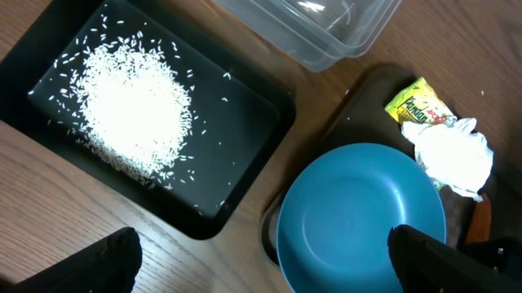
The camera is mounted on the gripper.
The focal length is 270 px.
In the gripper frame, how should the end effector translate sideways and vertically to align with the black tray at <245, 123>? 0.8 inches to the left; 1.8 inches down
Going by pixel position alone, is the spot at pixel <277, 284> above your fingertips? nope
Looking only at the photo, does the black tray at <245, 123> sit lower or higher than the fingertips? higher
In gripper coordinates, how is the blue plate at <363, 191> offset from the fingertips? 5.1 inches to the right; 5.1 inches down; 8.3 inches forward
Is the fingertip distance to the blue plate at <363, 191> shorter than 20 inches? yep
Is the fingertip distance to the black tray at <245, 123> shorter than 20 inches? yep
